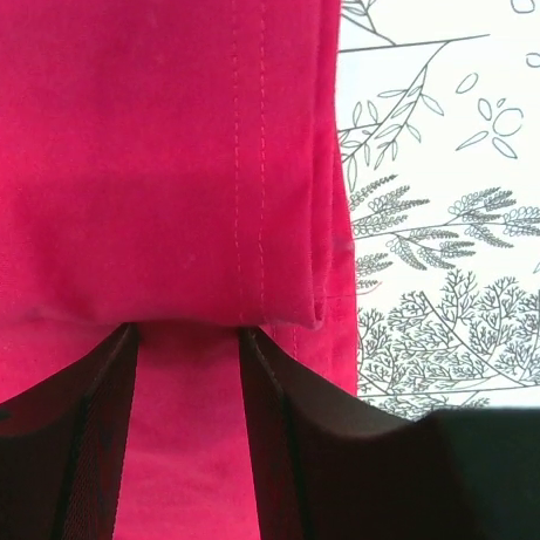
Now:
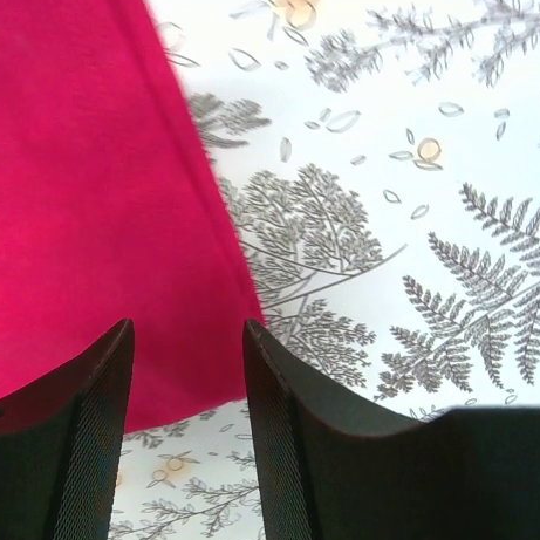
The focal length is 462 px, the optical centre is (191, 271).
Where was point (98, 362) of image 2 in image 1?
on the gripper
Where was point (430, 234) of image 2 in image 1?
out of view
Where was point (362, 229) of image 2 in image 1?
out of view
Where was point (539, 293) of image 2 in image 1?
out of view
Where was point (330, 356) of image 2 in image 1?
hidden
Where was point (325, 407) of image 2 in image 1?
on the gripper
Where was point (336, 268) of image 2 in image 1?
[516, 376]
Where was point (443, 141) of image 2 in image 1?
out of view
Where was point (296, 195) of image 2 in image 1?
[524, 305]
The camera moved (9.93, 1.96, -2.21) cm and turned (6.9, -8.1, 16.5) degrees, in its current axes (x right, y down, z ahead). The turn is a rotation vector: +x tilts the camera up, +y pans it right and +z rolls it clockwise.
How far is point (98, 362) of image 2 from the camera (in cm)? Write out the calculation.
In image 1: it moves with the camera, so can't triangulate
Depth ≈ 10.4 cm
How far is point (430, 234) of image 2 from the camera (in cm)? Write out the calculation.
In image 1: out of view, so can't triangulate
Depth ≈ 16.6 cm
